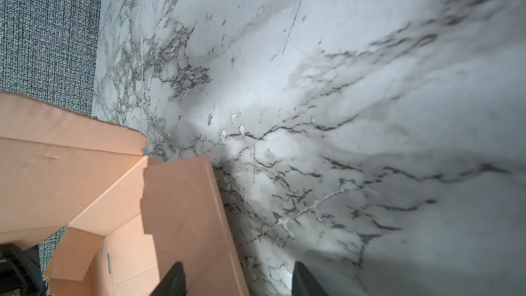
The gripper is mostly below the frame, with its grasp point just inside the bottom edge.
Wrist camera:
1. Need to align with the box at column 54, row 168: what's my horizontal and vertical correction? Round it. Don't use digits.
Left by twelve centimetres, up by three centimetres.
2. Tell me the distance from the viewpoint to the box at column 54, row 168. Round it. Don't use digits.
Twelve centimetres.
